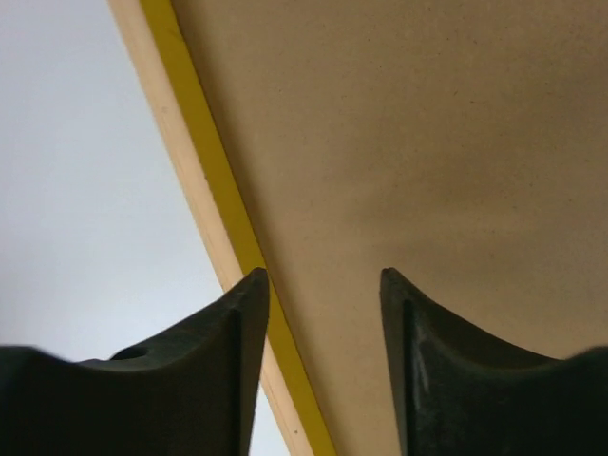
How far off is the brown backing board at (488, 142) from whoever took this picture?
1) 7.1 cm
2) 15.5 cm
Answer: 2)
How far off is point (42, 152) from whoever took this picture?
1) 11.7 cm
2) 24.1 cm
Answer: 2)
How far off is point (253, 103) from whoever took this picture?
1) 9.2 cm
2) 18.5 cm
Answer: 2)
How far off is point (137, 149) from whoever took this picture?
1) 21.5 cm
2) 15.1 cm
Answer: 1)
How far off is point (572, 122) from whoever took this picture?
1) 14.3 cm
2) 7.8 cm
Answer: 1)
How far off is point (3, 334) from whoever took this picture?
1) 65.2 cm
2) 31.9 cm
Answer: 2)
